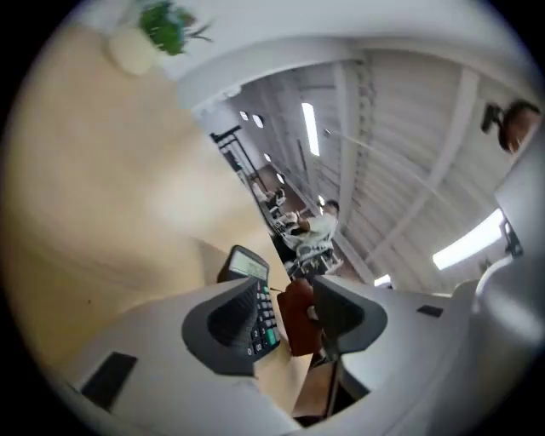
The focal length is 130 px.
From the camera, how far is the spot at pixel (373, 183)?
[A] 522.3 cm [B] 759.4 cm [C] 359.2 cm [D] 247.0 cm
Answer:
[D] 247.0 cm
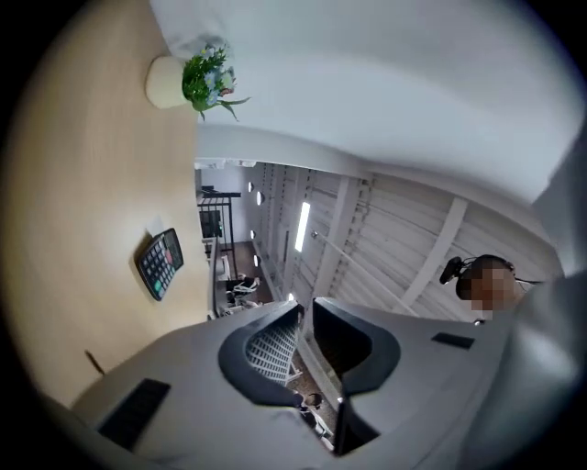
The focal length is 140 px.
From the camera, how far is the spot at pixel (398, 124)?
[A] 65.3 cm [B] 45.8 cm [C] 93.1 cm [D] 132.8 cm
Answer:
[B] 45.8 cm
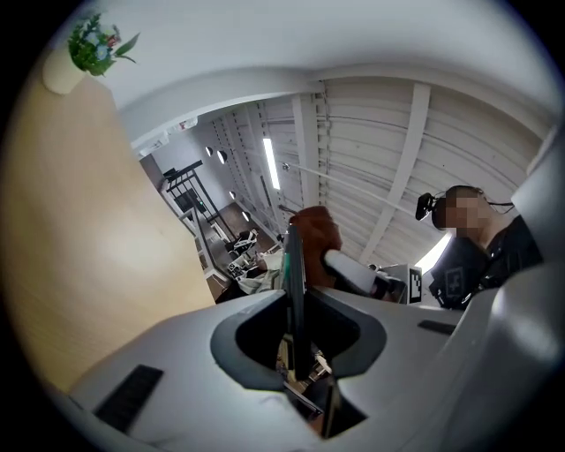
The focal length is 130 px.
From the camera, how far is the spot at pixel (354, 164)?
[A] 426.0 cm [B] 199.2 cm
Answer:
[B] 199.2 cm
